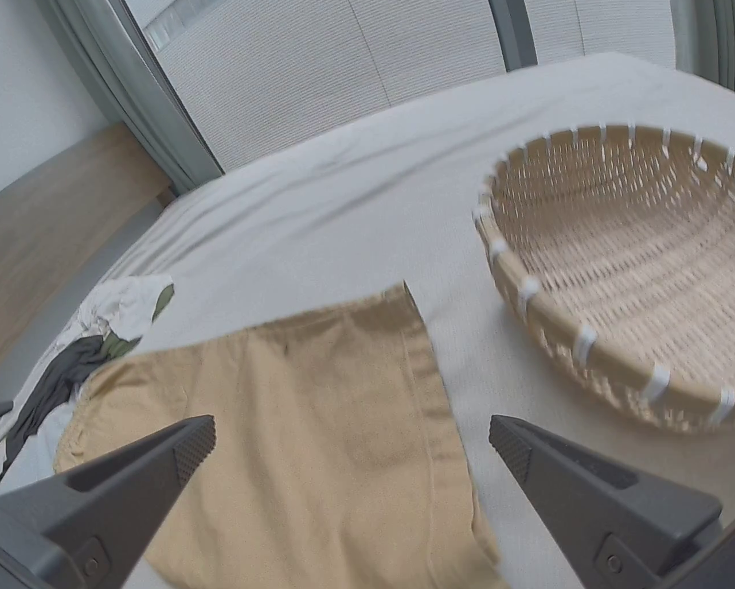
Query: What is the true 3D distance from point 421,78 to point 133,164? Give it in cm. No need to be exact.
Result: 127 cm
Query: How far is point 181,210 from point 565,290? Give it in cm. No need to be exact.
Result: 118 cm
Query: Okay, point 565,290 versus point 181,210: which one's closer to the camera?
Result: point 565,290
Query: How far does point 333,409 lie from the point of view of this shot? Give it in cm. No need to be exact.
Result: 22 cm
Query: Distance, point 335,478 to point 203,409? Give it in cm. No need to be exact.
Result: 15 cm
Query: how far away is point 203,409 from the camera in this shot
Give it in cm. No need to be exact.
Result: 25 cm
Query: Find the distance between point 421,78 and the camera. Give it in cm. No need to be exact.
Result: 95 cm
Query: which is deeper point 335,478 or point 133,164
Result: point 133,164
